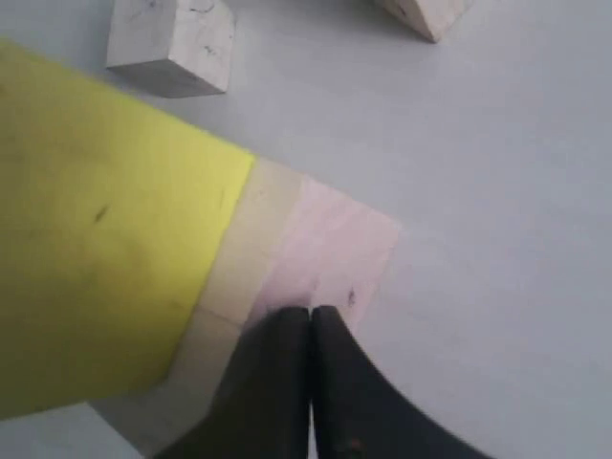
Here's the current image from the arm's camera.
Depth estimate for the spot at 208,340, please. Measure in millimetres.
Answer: 111
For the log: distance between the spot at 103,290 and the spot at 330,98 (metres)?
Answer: 0.137
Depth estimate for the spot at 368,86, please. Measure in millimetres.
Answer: 194
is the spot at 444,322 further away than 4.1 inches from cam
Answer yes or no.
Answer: yes
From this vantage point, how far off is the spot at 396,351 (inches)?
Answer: 6.8
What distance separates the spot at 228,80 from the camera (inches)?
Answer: 9.0
